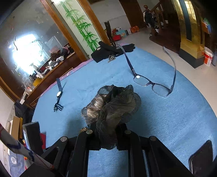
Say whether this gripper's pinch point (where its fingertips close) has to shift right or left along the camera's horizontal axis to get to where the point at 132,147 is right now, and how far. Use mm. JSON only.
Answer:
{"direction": "right", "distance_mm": 19}

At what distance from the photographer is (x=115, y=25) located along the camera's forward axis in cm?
283.2

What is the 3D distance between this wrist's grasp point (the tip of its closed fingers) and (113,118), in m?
0.04

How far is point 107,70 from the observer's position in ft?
1.20

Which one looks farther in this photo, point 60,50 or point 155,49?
point 155,49

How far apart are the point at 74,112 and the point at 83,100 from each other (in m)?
0.06

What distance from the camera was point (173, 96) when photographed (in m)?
0.17

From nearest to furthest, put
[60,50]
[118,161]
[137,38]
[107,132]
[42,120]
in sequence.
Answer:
[107,132] → [118,161] → [42,120] → [60,50] → [137,38]

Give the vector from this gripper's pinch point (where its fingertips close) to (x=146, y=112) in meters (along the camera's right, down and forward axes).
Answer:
(0.095, 0.009, 0.054)

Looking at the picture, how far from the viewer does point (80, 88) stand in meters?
0.37

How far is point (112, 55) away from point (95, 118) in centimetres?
38.8

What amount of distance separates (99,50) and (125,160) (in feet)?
1.67

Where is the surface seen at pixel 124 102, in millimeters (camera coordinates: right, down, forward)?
(22, 11, 101)

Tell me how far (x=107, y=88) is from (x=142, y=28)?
4611 mm

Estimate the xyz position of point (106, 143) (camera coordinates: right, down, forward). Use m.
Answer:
(-0.001, 0.055, 0.081)

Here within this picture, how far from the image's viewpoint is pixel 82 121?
250mm

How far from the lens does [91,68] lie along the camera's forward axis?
17.61 inches

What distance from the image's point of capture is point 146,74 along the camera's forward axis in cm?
25.6

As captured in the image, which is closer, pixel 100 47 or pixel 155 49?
pixel 100 47

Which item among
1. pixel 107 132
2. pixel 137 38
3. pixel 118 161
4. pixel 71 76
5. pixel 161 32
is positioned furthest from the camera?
pixel 137 38

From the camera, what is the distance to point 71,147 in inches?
2.46

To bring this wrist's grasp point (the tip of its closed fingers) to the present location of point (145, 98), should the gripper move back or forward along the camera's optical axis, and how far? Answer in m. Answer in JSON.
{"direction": "forward", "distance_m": 0.077}

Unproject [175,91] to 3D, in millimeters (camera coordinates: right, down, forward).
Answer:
(188, -7, 171)

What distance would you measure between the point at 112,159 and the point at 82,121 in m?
0.15

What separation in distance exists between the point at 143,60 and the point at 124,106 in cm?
29.1

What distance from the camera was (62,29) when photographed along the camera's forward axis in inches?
17.46

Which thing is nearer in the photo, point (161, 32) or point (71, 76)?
point (71, 76)
